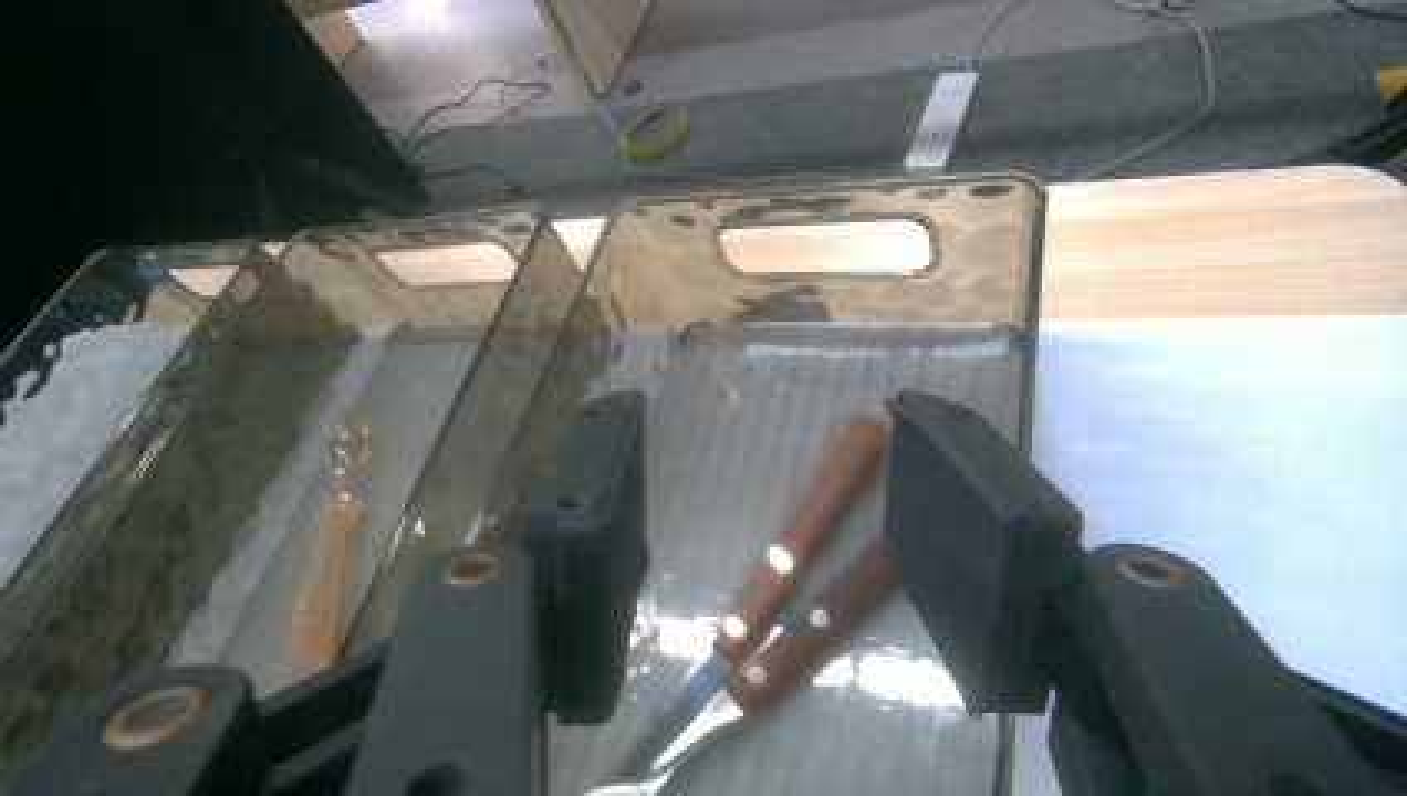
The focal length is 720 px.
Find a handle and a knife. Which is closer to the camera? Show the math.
Handle: at (857, 452), depth: about 26.9 cm
Knife: at (758, 681), depth: about 24.0 cm
Comparison: 24.0 < 26.9
Answer: knife
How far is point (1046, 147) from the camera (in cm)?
120.5
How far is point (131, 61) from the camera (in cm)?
121.0
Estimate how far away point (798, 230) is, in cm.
27.2
